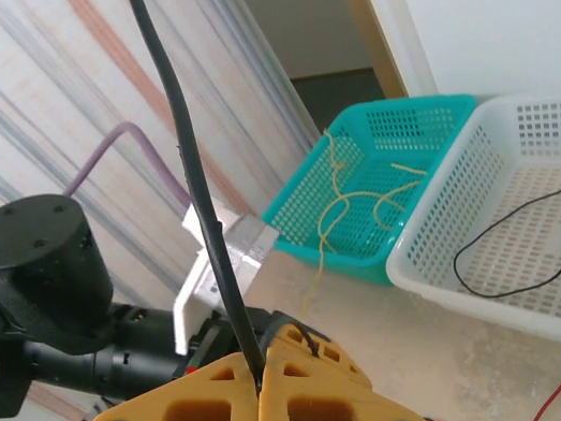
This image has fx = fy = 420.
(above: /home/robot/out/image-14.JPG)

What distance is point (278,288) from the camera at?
0.748 meters
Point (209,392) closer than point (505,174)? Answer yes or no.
Yes
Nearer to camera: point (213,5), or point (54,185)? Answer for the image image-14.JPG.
Point (54,185)
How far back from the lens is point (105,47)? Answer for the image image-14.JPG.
0.712 meters
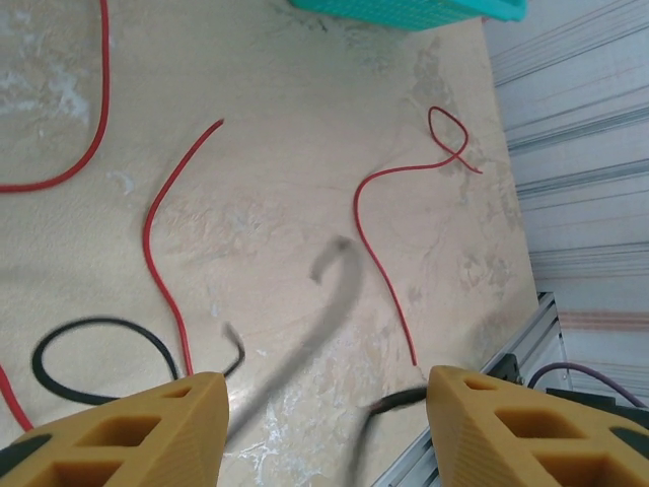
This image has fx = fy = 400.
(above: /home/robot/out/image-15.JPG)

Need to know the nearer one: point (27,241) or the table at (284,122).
Point (27,241)
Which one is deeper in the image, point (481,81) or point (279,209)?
Point (481,81)
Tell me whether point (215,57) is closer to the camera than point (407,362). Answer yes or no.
Yes
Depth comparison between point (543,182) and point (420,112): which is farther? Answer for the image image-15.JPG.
Point (543,182)
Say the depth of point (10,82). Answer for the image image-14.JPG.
0.627 meters
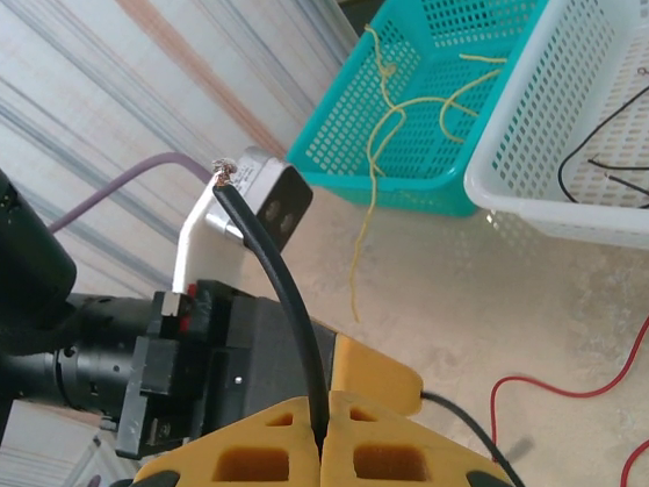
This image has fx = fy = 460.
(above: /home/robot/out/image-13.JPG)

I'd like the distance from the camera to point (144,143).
0.672 meters
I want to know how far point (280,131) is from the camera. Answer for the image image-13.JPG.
0.823 meters
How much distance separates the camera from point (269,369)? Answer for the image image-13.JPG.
0.164 meters
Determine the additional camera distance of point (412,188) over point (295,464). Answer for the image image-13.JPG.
0.369 meters
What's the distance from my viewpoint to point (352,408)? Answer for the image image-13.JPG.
0.085 meters
